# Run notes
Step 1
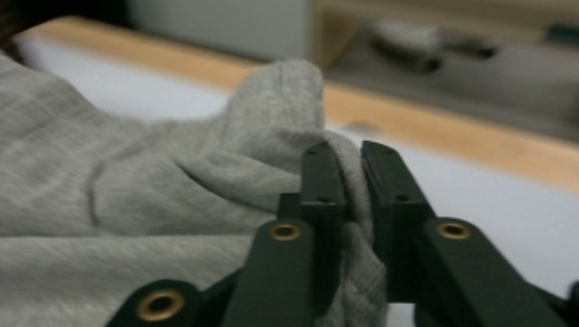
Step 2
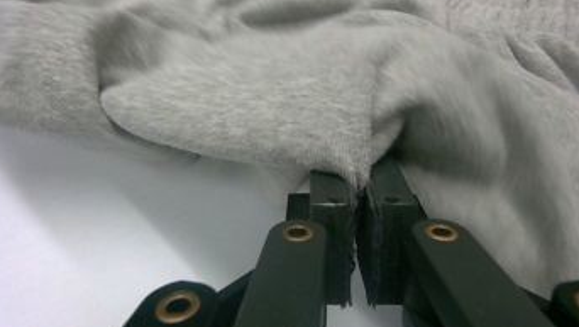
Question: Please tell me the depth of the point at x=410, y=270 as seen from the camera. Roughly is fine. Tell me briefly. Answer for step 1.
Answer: About 80 mm.

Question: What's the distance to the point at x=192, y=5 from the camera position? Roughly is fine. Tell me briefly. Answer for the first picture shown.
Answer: 1612 mm from the camera.

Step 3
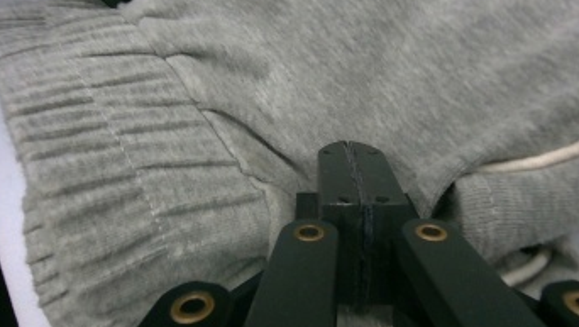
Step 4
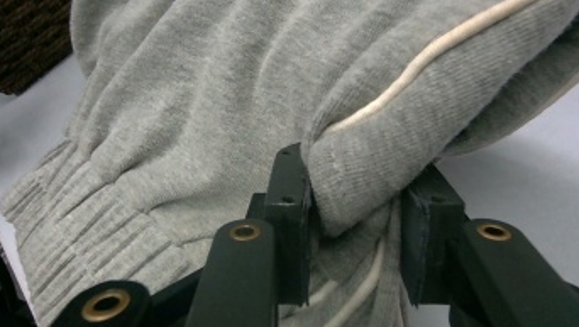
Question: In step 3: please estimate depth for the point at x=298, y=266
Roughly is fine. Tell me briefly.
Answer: Approximately 62 mm.

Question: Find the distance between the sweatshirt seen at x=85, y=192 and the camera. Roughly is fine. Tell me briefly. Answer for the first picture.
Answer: About 183 mm.

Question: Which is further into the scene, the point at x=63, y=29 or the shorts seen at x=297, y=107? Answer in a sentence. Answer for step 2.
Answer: The point at x=63, y=29 is more distant.

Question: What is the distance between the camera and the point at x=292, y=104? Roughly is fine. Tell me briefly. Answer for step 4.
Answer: Roughly 104 mm from the viewpoint.

